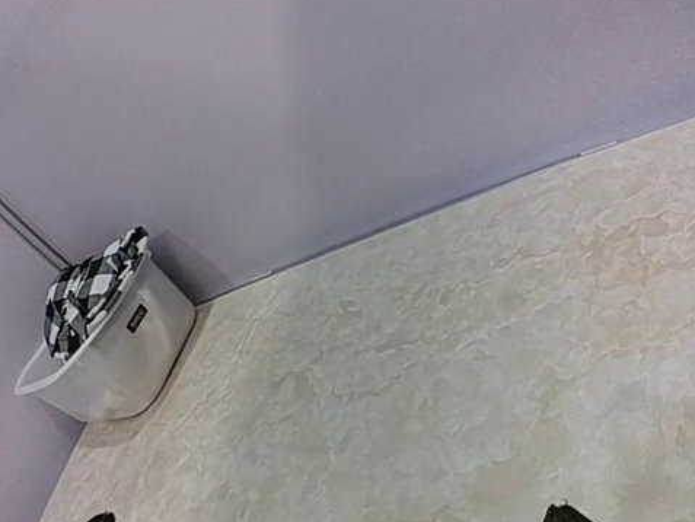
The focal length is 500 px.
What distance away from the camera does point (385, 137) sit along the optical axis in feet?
1.809

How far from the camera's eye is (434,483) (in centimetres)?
32.7

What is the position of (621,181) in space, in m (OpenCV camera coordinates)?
(0.255, -0.076, 0.412)

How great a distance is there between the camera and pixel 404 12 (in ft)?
1.456

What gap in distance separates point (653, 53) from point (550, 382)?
1.102 ft

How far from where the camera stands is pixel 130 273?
0.661m

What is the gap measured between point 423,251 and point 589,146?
219mm

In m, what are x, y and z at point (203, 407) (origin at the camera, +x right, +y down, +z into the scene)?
(-0.182, 0.184, 0.590)

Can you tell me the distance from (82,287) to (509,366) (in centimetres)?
66.2

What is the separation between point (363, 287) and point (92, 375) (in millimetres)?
395

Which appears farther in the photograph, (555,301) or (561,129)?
(561,129)

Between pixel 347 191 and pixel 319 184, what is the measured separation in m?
0.036

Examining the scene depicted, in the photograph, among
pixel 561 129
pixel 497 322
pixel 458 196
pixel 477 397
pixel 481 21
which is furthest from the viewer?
pixel 458 196

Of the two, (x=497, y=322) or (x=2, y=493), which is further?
(x=2, y=493)

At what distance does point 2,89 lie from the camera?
24.32 inches

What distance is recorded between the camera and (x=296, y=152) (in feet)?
1.953

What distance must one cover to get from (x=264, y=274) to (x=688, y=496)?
0.652 meters

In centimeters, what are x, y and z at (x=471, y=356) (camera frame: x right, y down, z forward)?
(10.1, 7.7, 39.1)

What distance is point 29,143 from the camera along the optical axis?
689 millimetres

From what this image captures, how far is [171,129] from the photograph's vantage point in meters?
0.613

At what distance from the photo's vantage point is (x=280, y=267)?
2.473ft

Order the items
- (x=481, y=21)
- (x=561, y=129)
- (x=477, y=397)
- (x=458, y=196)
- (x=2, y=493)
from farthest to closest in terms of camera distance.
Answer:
(x=2, y=493) → (x=458, y=196) → (x=561, y=129) → (x=481, y=21) → (x=477, y=397)
